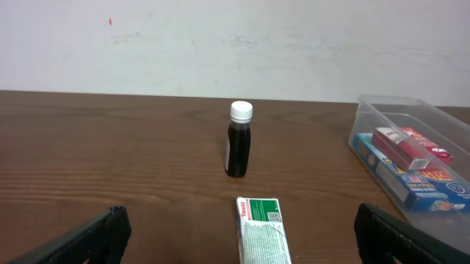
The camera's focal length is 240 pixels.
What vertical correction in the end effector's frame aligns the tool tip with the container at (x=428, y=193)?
down 137 mm

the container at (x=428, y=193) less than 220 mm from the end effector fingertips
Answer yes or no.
no

